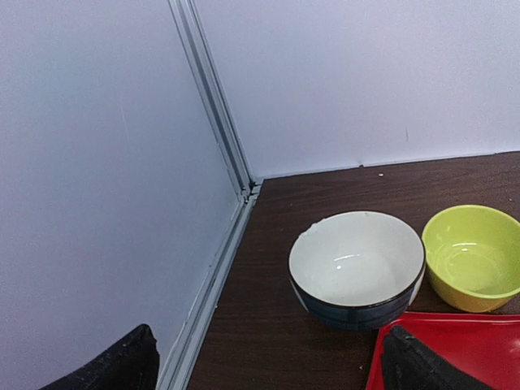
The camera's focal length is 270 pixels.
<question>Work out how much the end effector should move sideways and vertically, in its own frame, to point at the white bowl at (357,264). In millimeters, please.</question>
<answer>Right: 84 mm, then down: 68 mm.</answer>
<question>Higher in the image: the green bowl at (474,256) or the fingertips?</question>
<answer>The green bowl at (474,256).</answer>
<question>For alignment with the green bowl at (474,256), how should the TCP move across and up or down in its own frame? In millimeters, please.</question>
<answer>Right: 212 mm, then down: 56 mm.</answer>
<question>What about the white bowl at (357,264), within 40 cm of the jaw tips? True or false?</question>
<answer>True.</answer>
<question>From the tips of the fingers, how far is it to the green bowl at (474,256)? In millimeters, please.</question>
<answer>251 mm.</answer>
